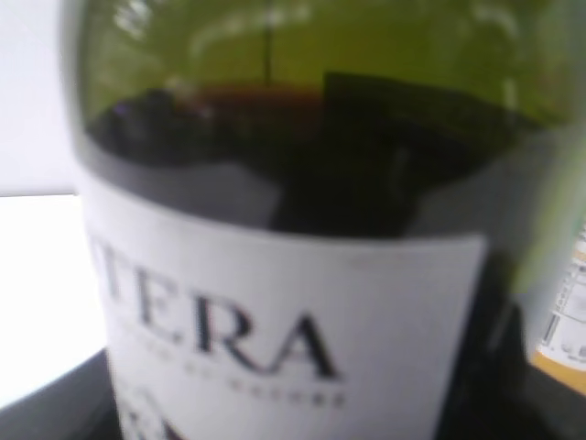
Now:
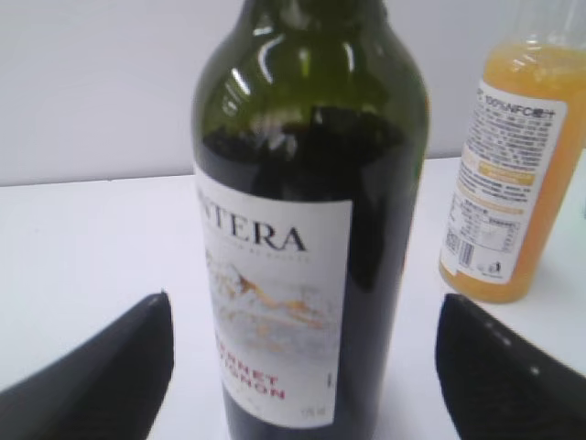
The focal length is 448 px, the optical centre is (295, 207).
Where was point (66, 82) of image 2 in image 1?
[17, 74]
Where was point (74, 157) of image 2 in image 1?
[28, 165]
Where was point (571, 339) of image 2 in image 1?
out of view
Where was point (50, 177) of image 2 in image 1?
out of view
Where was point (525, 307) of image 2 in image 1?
out of view
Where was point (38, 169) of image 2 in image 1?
out of view
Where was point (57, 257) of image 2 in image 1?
out of view
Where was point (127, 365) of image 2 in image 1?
on the gripper
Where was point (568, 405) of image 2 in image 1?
on the gripper
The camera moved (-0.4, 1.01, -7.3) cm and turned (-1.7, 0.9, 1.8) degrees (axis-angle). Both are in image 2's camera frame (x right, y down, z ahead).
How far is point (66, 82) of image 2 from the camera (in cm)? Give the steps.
In image 1: (17, 74)
Lens distortion: small
With the camera's turn undone = (17, 74) rotated by (1.7, -0.9, -1.8) degrees = (0, 67)
Shift in x = 0 − 66 = -66 px
Pixels from centre = 0 − 295 = -295 px
Depth = (focal length × move right − pixels from centre × move ahead) ÷ shift = (448 × (-0.4) − (-295) × (-7.3)) ÷ (-66) = (-179.2 − 2153.5) ÷ (-66) = -2332.7 ÷ (-66) = 35.3 cm
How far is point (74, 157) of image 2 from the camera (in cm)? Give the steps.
In image 1: (28, 165)
Lens distortion: small
With the camera's turn undone = (28, 165) rotated by (1.7, -0.9, -1.8) degrees = (16, 160)
Shift in x = 16 − 74 = -58 px
Pixels from centre = 16 − 295 = -279 px
Depth = (focal length × move right − pixels from centre × move ahead) ÷ shift = (448 × (-0.4) − (-279) × (-7.3)) ÷ (-58) = (-179.2 − 2036.7) ÷ (-58) = -2215.9 ÷ (-58) = 38.2 cm
